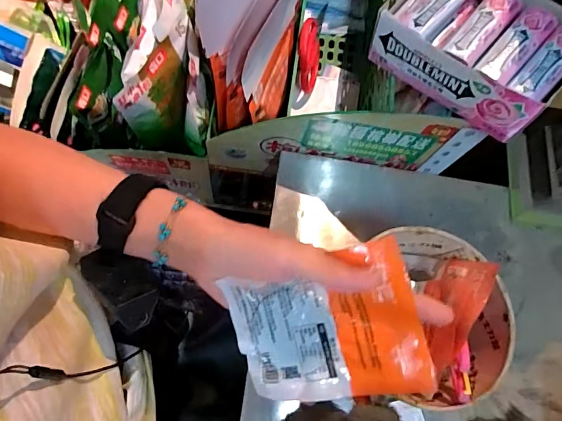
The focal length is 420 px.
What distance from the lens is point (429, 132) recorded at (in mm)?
465

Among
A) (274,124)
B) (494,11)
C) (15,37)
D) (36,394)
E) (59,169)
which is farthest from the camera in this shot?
(15,37)

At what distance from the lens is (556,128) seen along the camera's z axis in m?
0.550

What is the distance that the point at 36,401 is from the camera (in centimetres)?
23.1

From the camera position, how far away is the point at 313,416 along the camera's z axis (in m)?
0.333

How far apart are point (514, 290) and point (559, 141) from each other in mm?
191

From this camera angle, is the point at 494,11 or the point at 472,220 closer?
the point at 494,11

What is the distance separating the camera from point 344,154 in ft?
1.776

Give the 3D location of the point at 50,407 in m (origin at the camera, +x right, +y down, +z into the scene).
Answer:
(-0.138, 0.118, 0.238)

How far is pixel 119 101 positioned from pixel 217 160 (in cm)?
16.8

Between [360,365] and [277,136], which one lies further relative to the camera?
[277,136]

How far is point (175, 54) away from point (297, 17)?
0.156 m

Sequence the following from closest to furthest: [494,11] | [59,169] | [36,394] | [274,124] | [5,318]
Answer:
[5,318] → [36,394] → [59,169] → [494,11] → [274,124]

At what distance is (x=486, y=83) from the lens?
1.251 feet

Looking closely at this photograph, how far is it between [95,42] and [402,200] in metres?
0.480

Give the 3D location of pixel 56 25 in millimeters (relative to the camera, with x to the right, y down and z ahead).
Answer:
(-423, -347, 768)

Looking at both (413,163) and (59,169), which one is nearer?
(59,169)

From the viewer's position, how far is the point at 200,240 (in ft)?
0.856

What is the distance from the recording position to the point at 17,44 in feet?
2.092

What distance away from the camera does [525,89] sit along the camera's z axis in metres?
0.374

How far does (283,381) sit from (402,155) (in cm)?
33.7

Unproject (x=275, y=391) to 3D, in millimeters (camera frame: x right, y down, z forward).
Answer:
(-4, 122, 279)

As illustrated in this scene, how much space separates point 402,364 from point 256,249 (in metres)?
0.113
